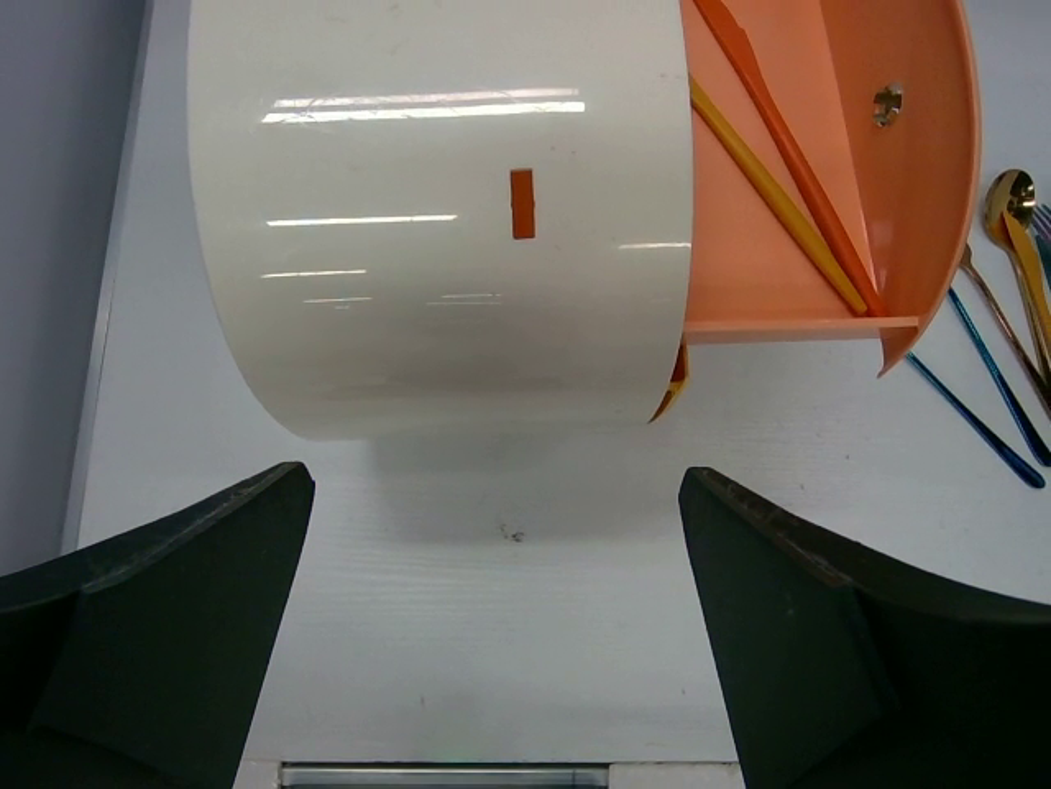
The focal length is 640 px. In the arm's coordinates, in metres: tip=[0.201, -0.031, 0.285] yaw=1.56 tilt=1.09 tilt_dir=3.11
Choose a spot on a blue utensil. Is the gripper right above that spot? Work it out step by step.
Blue utensil: at (1009, 456)
Where the gripper would land: (493, 517)
Error right in the picture ≈ 0.355 m
Error up in the picture ≈ 0.043 m
Picture right, in the arm's axes = (cos(yaw), sin(yaw)) = (cos(1.56), sin(1.56)) = (0.011, 1.000)
Picture up, in the arm's axes = (-sin(yaw), cos(yaw)) = (-1.000, 0.011)
Move = error right × picture right + error up × picture up = 0.355 × (0.011, 1.000) + 0.043 × (-1.000, 0.011) = (-0.039, 0.355) m
Goal = tip + move = (0.201, -0.031) + (-0.039, 0.355) = (0.162, 0.324) m
Distance to move = √((-0.039)² + 0.355²) = 0.357 m
Lined up (within 0.02 m)? 0.357 ≥ 0.02, so no
